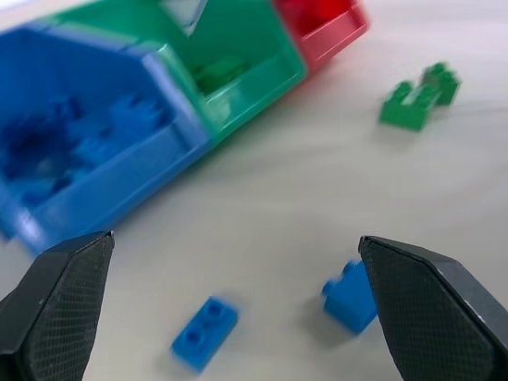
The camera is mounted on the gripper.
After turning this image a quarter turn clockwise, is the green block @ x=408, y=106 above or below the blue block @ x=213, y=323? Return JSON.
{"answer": "below"}
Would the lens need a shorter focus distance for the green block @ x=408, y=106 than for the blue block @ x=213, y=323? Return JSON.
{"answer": "no"}
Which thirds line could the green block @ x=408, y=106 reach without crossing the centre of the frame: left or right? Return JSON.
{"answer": "right"}
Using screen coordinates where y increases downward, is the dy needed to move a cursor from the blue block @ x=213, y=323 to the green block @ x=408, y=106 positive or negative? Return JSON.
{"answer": "negative"}
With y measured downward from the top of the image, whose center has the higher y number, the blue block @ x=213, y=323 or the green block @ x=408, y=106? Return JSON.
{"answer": "the blue block"}
